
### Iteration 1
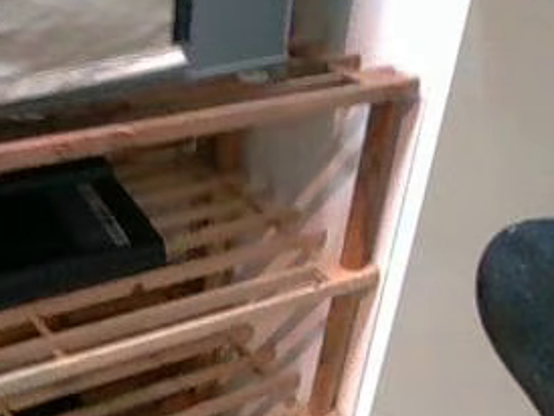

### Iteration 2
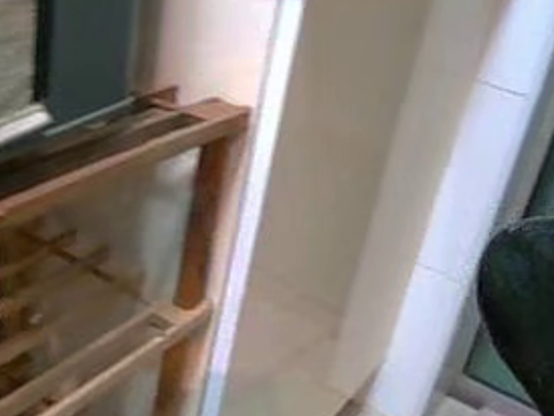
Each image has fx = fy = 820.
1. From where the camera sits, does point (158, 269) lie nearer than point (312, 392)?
yep
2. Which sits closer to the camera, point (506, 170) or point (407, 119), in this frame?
point (407, 119)
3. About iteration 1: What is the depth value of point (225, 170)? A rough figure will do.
88 cm
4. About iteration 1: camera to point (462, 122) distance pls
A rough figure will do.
69 cm
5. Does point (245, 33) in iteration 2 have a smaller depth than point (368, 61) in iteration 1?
yep
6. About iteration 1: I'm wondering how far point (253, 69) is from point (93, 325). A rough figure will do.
24 cm
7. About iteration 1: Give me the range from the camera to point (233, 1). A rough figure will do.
56 cm
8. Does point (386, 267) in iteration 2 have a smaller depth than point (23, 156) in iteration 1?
nope
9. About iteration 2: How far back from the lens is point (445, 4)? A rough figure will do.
88 cm
